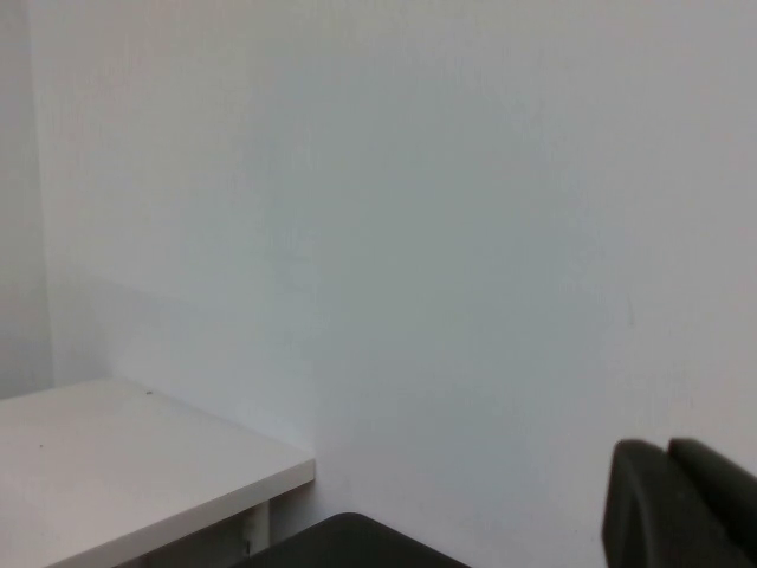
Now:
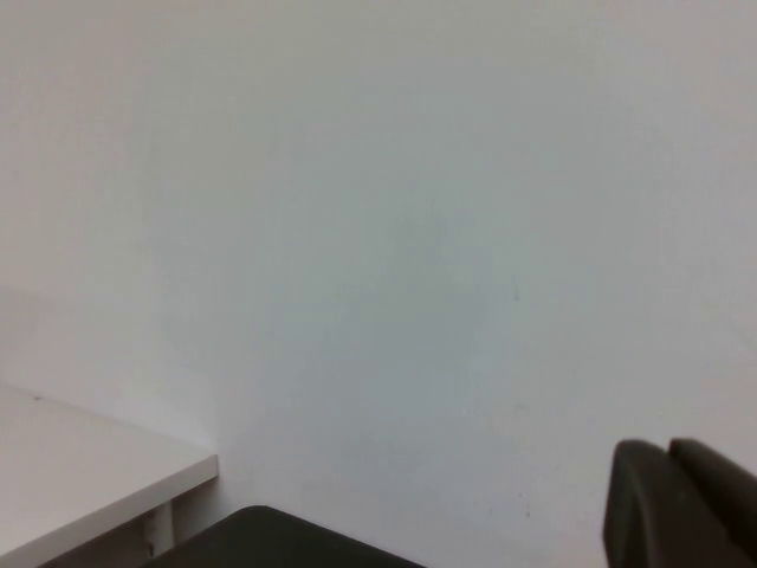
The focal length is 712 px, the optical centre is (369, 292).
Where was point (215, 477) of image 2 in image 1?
[312, 480]
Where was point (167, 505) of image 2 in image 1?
[265, 504]
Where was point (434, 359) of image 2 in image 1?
[539, 379]
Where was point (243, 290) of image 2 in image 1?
[348, 300]
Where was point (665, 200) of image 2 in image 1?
out of view
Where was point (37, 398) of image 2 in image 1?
[148, 392]
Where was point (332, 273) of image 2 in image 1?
[438, 288]
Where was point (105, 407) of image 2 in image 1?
[211, 405]
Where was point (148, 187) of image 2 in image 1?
[264, 197]
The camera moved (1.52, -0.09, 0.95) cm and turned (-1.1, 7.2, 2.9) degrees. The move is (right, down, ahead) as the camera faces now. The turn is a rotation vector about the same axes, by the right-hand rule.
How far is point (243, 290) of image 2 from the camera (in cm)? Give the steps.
Match in image 1: (348, 300)
Lens distortion: small
With the camera's turn undone = (348, 300) rotated by (1.1, -7.2, -2.9) degrees = (258, 290)
Disparity in x = 258 − 243 = 15 px
Pixels from centre = 258 − 369 = -111 px
Depth = (focal length × move right − pixels from centre × move ahead) / disparity = (712 × 1.52 − (-111) × 0.95) / 15 = (1082.24 − (-105.45)) / 15 = 1187.69 / 15 = 79.2 cm
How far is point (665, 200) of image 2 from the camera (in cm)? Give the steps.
Match in image 1: out of view, so can't triangulate
Depth ≈ 52.4 cm
